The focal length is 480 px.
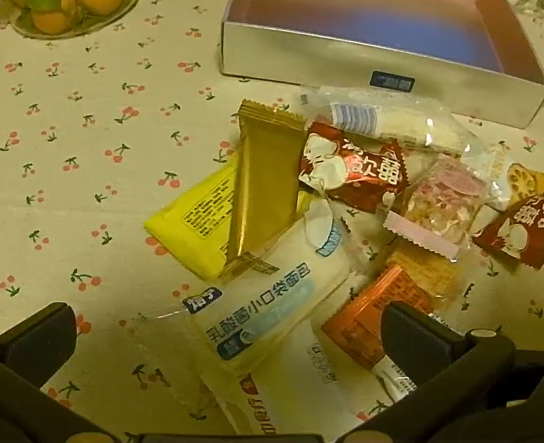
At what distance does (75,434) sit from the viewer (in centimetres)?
6.1

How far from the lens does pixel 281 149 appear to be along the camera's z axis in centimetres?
25.5

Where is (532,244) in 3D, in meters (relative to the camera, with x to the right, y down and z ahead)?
(0.155, 0.015, 0.250)

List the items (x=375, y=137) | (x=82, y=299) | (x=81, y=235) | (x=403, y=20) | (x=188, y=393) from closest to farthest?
(x=188, y=393) → (x=82, y=299) → (x=81, y=235) → (x=375, y=137) → (x=403, y=20)

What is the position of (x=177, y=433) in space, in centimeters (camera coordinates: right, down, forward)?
(-4.3, 10.1, 20.5)

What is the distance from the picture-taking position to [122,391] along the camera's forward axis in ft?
0.70

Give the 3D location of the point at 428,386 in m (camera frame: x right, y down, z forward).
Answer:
(0.028, 0.029, 0.078)

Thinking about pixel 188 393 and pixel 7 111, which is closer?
pixel 188 393

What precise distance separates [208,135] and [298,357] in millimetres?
165

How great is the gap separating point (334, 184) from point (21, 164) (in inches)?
8.01

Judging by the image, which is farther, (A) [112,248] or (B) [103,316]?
(A) [112,248]

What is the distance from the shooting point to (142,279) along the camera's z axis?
0.815 ft

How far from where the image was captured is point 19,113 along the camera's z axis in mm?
309

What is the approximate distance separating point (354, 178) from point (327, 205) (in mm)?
34

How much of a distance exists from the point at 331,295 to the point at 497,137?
193 mm

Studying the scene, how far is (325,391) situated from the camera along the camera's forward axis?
0.21 metres

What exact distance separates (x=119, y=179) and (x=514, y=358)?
252 mm

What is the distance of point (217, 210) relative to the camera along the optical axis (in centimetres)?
25.2

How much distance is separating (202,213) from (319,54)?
148 millimetres

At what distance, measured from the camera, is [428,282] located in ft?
0.78

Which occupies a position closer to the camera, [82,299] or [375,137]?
[82,299]

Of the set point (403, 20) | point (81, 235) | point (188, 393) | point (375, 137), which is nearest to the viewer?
point (188, 393)

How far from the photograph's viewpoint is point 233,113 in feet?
1.06
